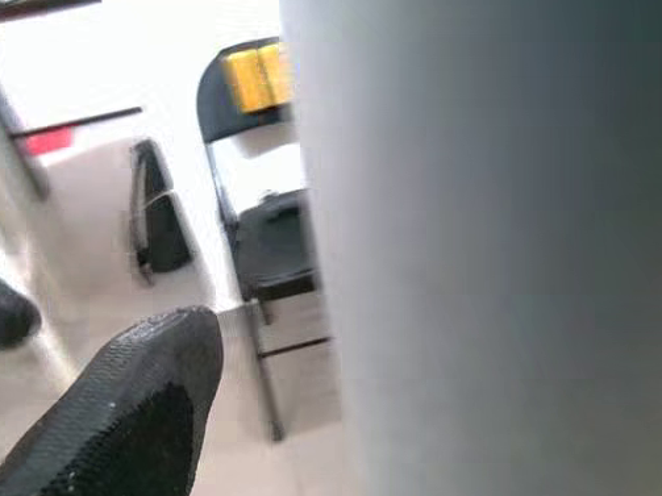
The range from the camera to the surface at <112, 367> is 73 millimeters.
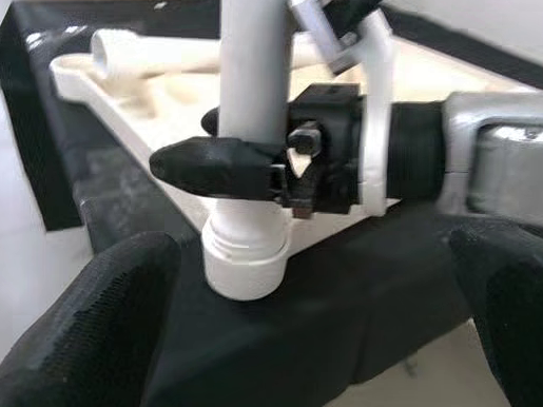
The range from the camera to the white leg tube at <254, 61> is 189 millimeters.
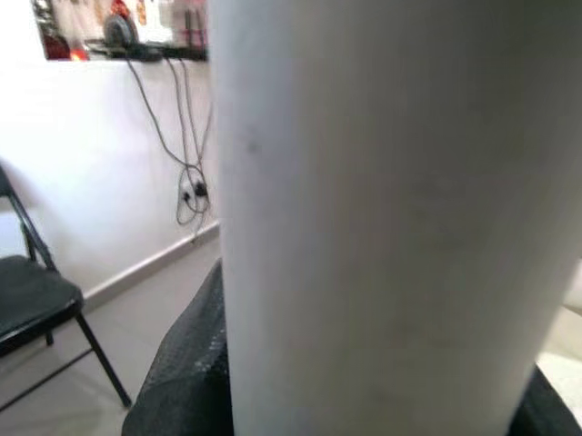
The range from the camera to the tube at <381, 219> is 54 millimeters.
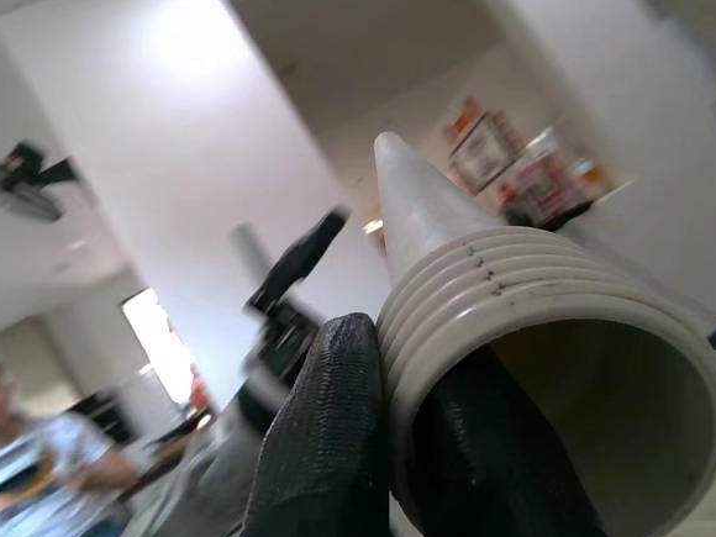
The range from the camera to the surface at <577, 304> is 64 millimeters.
